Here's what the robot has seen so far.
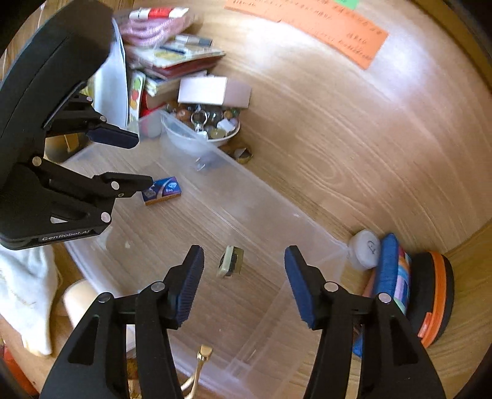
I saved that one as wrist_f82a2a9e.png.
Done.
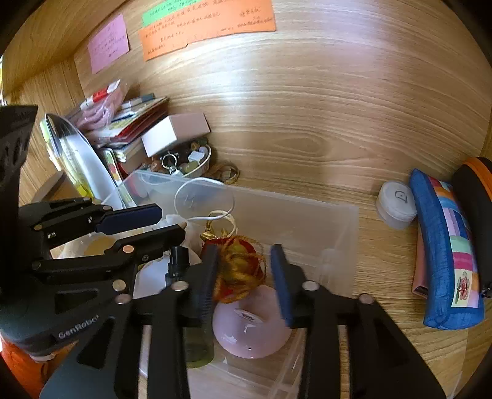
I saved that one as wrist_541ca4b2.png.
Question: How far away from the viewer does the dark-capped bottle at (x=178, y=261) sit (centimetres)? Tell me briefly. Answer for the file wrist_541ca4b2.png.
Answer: 12.1 centimeters or so.

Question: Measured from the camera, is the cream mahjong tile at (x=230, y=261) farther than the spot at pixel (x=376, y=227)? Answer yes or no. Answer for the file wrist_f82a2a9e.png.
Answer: No.

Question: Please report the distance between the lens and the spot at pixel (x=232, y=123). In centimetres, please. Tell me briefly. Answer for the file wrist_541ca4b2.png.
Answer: Around 25.2 centimeters.

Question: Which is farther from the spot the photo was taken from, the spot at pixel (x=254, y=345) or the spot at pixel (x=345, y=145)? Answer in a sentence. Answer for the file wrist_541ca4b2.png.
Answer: I'd go with the spot at pixel (x=345, y=145).

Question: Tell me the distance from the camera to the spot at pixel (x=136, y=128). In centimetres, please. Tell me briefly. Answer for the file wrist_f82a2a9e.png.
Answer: Estimated at 17.4 centimeters.

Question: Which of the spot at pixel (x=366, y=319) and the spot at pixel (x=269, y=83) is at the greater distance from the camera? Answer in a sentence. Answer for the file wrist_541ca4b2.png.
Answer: That would be the spot at pixel (x=269, y=83).

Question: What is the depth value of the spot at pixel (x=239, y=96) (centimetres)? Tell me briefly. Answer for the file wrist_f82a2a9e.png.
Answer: Roughly 21.7 centimeters from the viewpoint.

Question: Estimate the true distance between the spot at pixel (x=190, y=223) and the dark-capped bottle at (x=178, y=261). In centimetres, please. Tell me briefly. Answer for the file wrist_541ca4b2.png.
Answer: Roughly 7.0 centimeters in a straight line.

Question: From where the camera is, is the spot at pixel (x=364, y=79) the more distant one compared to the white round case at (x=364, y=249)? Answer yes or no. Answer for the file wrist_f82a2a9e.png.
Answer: No.

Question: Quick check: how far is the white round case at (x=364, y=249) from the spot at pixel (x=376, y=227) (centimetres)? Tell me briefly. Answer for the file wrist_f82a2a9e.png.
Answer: approx 4.8 centimeters

